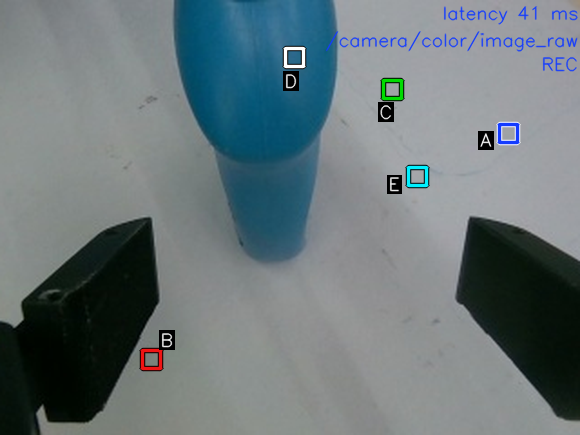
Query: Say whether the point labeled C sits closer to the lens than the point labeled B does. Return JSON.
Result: {"answer": false}
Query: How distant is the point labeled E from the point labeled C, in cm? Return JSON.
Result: {"answer_cm": 7.4}
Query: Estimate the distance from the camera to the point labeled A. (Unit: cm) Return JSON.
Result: {"answer_cm": 29.1}
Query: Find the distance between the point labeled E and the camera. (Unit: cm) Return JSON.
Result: {"answer_cm": 27.9}
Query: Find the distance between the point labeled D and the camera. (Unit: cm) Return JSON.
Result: {"answer_cm": 11.5}
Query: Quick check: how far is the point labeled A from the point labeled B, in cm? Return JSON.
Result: {"answer_cm": 28.9}
